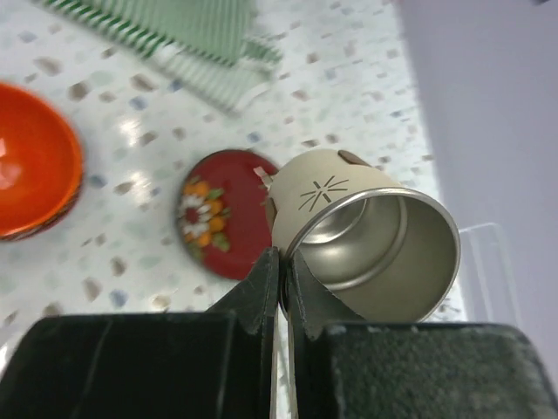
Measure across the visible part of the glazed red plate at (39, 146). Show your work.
True size ≈ 10.2 cm
Edge pixels: (40, 99), (40, 230)
Size in pixels = 230 - 99 = 131 px
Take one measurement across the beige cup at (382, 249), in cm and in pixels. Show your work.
True size ≈ 9.7 cm
Edge pixels: (269, 190), (450, 285)
Size in pixels = sqrt((450 - 269)^2 + (285 - 190)^2) = 204 px
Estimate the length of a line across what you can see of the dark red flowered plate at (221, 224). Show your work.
True size ≈ 14.7 cm
Edge pixels: (219, 274), (230, 150)
Size in pixels = sqrt((230 - 219)^2 + (274 - 150)^2) = 124 px
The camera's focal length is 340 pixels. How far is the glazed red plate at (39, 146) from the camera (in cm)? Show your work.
Depth = focal length * true size / size in pixels = 340 * 10.2 / 131 = 26.5 cm
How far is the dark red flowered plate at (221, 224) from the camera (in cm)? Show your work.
Depth = focal length * true size / size in pixels = 340 * 14.7 / 124 = 40.3 cm
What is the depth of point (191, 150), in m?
0.407
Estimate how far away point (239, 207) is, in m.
0.419
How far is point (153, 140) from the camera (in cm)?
38.6
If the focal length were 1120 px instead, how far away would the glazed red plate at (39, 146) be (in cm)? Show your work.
Depth = focal length * true size / size in pixels = 1120 * 10.2 / 131 = 87.2 cm
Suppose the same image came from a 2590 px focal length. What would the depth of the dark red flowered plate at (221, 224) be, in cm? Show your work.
Depth = focal length * true size / size in pixels = 2590 * 14.7 / 124 = 307.0 cm
